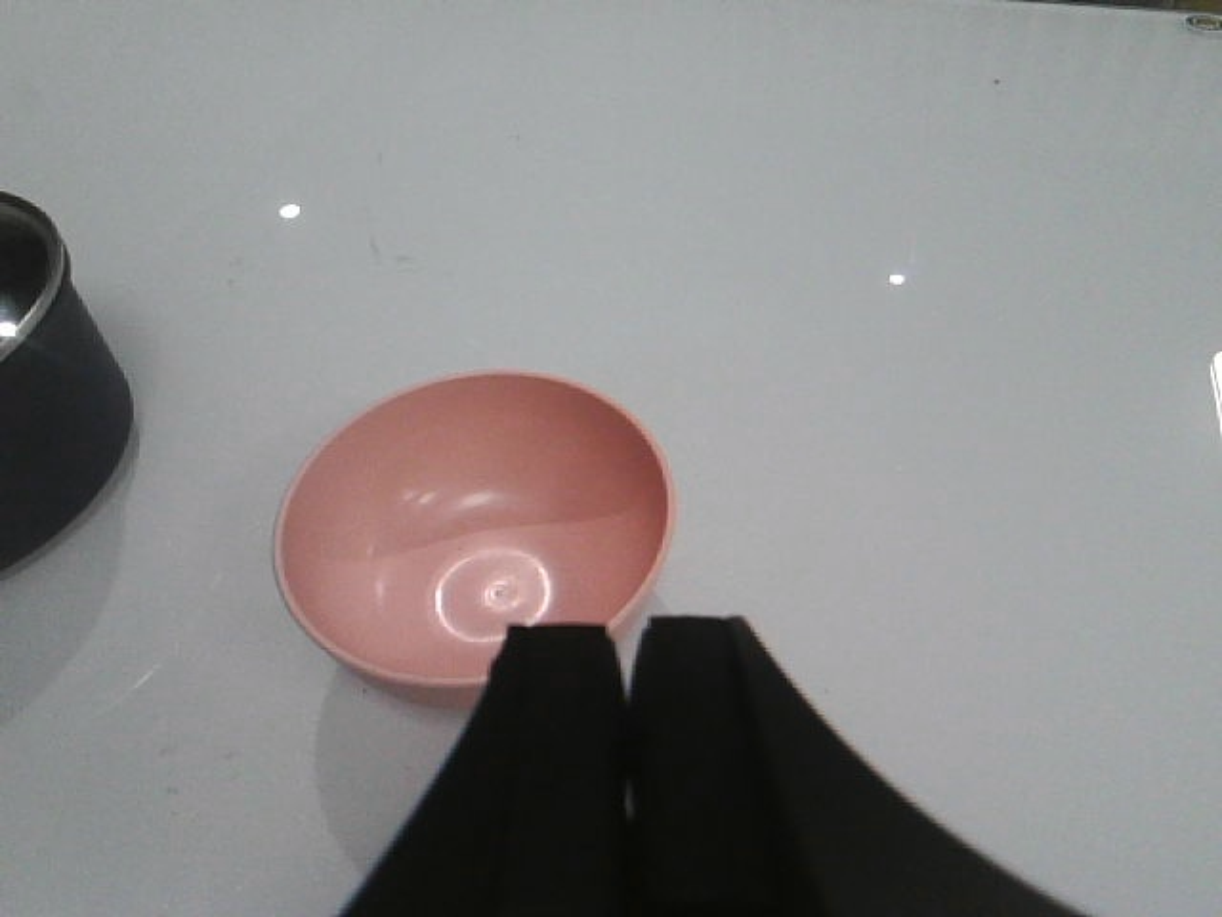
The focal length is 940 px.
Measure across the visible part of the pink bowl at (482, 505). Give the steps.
True size ≈ 13.1 cm
Edge pixels: (285, 599), (660, 451)
Size in pixels = √((660 − 285)² + (599 − 451)²) = 403 px
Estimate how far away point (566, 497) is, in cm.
36.6
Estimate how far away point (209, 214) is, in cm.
55.9
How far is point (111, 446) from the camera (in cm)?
40.3
